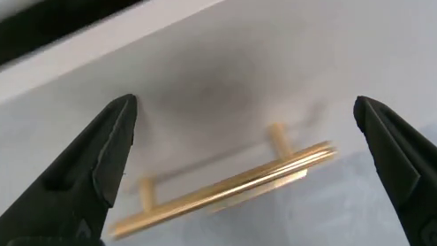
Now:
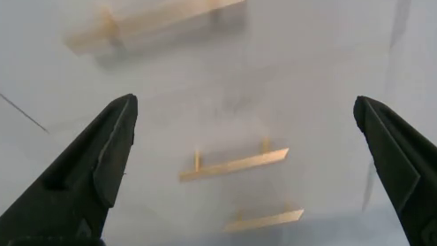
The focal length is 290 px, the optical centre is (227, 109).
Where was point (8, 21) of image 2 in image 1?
out of view
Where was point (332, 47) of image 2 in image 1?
out of view
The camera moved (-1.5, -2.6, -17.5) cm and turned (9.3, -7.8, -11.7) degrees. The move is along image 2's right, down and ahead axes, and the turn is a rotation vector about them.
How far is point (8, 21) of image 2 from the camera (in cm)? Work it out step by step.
Match in image 1: out of view, so can't triangulate
Depth ≈ 25.0 cm
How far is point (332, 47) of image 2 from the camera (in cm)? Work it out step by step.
Match in image 1: out of view, so can't triangulate
Depth ≈ 29.4 cm
